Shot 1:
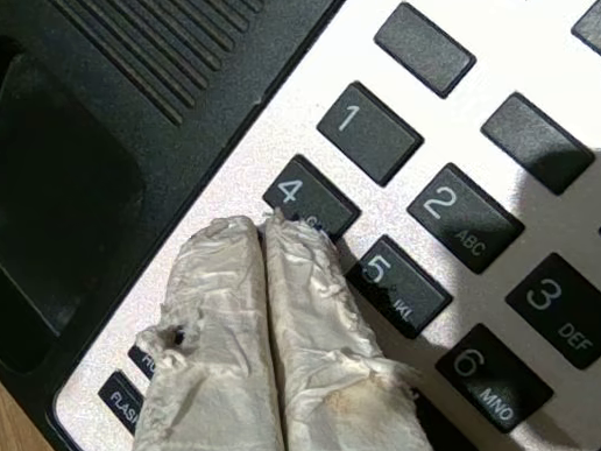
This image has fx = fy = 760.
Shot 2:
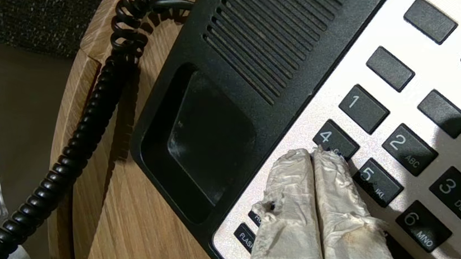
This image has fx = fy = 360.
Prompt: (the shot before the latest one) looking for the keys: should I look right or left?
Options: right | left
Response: right

